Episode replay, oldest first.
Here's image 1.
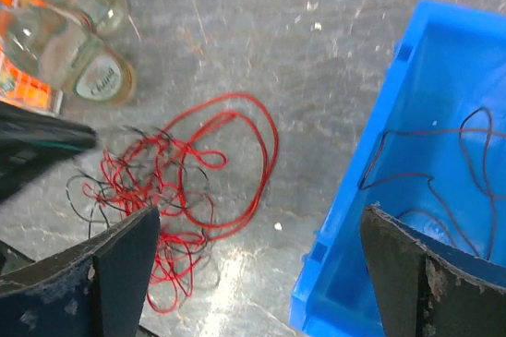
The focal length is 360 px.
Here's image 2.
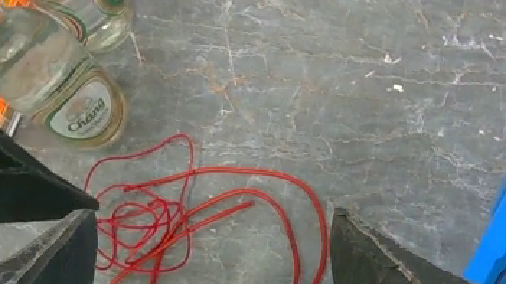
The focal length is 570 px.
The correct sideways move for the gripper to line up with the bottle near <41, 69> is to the left.
